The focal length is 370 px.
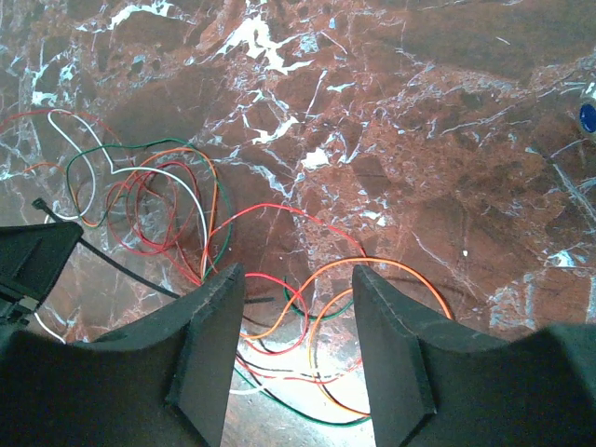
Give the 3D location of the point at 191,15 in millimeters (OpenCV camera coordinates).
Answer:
(-103, -199, 341)

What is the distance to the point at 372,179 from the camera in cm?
25.7

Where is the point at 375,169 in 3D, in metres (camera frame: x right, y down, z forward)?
(0.053, -0.040, 0.257)

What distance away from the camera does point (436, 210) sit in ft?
0.780

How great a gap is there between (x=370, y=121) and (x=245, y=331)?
0.613ft

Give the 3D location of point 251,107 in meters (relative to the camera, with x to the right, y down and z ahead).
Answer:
(-0.041, -0.099, 0.305)

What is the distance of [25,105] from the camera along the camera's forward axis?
448 mm

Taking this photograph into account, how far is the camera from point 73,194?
39.7 cm

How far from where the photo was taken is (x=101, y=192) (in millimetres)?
377

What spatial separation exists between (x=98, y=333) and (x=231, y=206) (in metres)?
0.200

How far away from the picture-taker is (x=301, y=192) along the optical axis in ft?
0.919

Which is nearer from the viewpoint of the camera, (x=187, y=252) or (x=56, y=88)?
(x=187, y=252)

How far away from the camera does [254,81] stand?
306mm

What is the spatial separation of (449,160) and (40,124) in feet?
1.506

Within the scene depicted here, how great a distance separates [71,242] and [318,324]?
0.206m

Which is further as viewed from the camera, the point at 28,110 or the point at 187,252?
the point at 28,110

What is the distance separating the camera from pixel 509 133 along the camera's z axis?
0.223 m

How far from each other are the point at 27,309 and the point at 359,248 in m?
0.220

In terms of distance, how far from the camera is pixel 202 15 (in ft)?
1.101

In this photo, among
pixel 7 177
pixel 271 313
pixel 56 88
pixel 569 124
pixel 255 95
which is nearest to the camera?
pixel 569 124

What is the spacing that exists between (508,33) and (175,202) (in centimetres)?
28.5

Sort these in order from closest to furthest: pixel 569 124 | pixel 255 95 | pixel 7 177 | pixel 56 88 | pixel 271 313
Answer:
1. pixel 569 124
2. pixel 271 313
3. pixel 255 95
4. pixel 56 88
5. pixel 7 177

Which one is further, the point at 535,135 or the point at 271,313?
the point at 271,313
